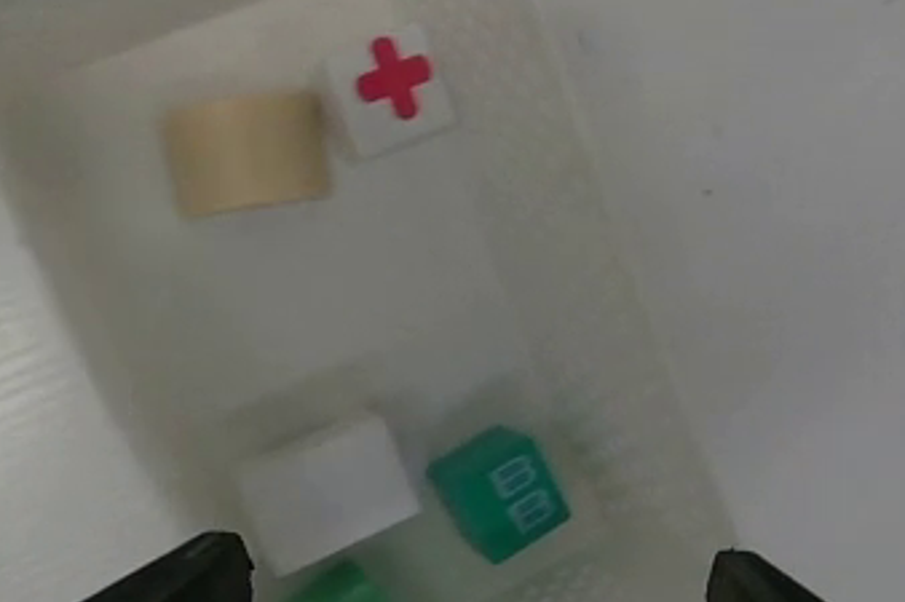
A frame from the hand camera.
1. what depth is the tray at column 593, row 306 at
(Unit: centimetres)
28.6 cm
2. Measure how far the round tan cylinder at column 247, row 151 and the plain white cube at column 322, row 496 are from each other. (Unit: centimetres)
9.8 cm
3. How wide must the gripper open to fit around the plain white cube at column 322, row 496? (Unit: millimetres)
48 mm
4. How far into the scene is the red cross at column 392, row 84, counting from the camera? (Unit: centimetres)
28.4 cm
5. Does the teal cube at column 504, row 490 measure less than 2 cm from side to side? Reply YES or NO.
NO
